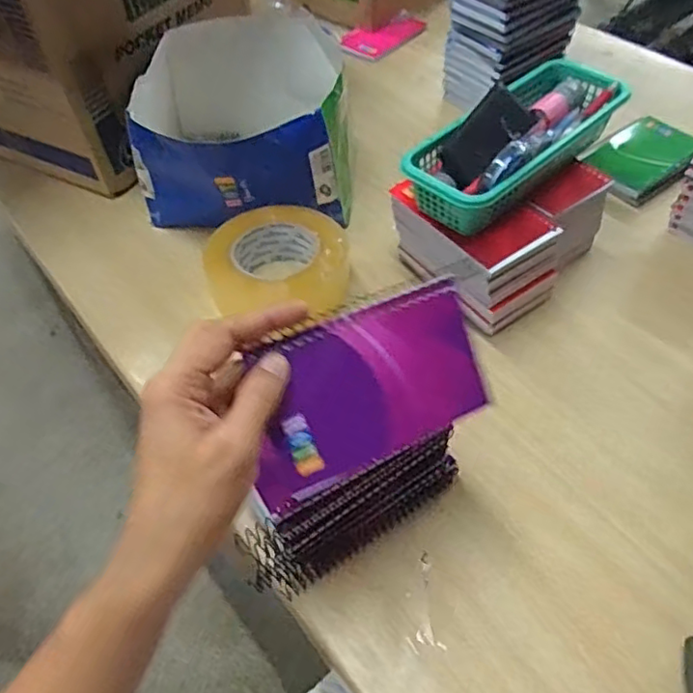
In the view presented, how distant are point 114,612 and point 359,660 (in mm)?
185

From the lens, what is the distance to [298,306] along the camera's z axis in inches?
12.08

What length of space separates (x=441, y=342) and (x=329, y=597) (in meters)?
0.201

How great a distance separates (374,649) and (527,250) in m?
0.320

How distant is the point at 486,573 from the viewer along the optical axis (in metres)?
0.425

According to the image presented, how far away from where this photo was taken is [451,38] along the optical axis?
761mm

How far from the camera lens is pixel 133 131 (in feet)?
1.912

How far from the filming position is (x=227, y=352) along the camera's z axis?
11.48 inches

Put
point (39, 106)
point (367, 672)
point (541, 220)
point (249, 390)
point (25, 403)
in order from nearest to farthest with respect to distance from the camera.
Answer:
point (249, 390)
point (367, 672)
point (541, 220)
point (39, 106)
point (25, 403)

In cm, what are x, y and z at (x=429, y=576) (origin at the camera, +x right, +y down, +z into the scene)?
(5.8, 16.1, 42.3)

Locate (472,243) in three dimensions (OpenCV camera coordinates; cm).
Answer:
(10.4, -8.5, 50.2)

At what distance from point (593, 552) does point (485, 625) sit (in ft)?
0.316

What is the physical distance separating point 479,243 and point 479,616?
28.4 cm

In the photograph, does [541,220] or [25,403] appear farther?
[25,403]

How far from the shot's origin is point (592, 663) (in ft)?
1.273

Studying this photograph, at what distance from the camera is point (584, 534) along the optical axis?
17.30 inches

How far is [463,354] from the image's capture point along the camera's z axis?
0.344m

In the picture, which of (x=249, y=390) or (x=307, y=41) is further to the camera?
(x=307, y=41)

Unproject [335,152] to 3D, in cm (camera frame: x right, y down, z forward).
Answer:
(-1.1, -19.3, 60.6)

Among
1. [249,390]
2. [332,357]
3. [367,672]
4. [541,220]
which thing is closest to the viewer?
[249,390]

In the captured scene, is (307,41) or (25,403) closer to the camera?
(307,41)

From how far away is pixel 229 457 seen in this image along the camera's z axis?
0.267m

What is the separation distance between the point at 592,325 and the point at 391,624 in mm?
334
